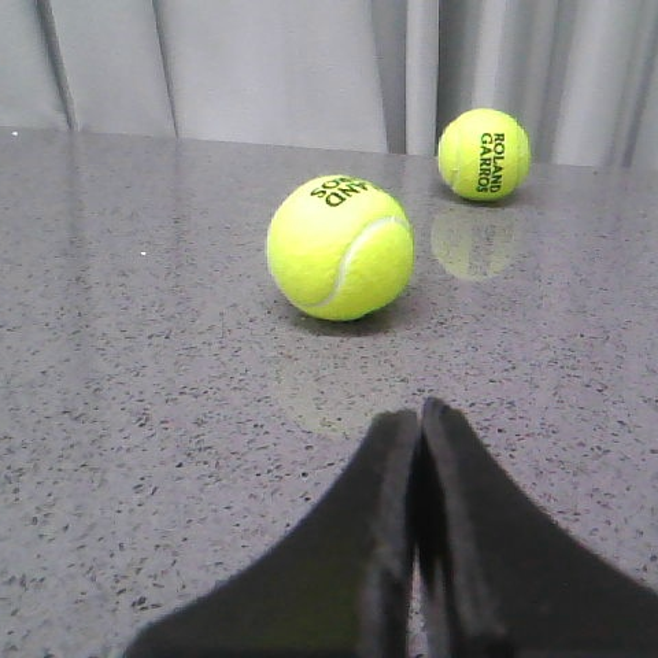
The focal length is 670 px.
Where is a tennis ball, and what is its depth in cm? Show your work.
Pixel: (339, 233)
Edge pixels: (266, 248), (413, 248)
Apparent size = 413 - 266 = 147 px
True size: about 6.6 cm
Distance = focal length * true size / apparent size = 670 * 6.6 / 147 = 30.1 cm
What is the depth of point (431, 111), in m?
0.632
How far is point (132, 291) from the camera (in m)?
0.342
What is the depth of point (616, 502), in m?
0.223
